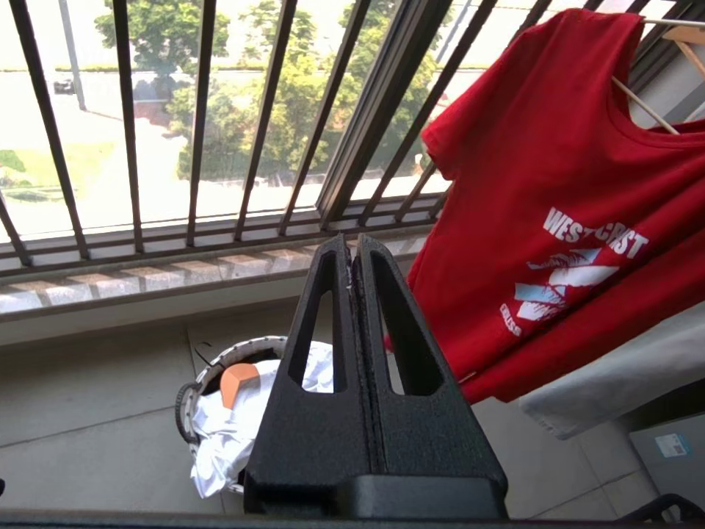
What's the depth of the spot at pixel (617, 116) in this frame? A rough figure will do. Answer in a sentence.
The range from the camera to the spot at pixel (617, 116) is 0.54 meters.
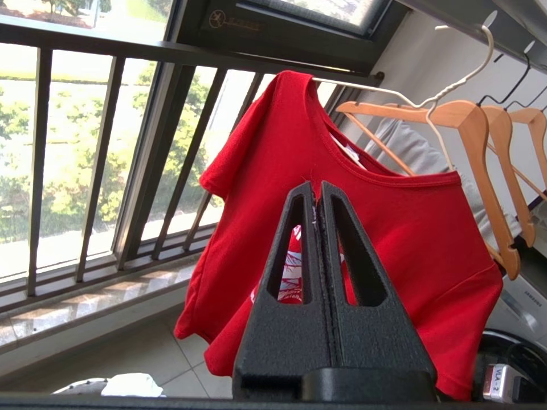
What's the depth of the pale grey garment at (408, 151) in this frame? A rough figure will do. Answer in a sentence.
The range from the camera to the pale grey garment at (408, 151) is 0.82 meters.
